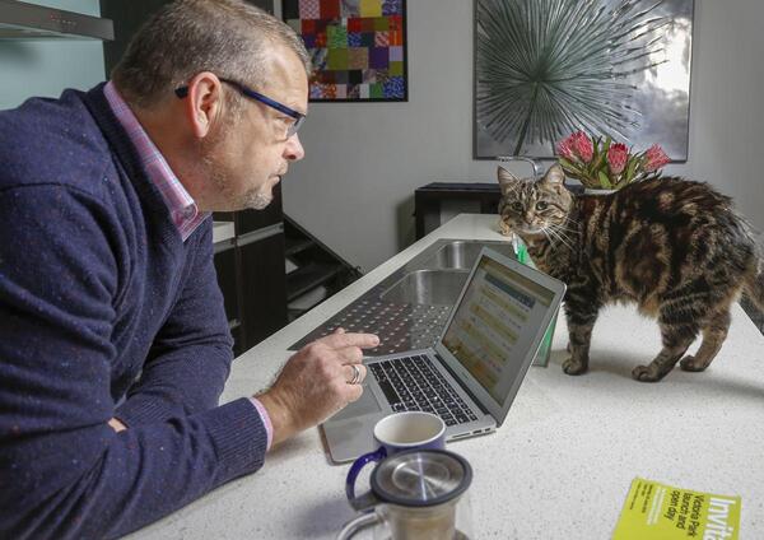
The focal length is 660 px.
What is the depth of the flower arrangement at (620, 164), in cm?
222.1
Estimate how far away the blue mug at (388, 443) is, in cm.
85.5
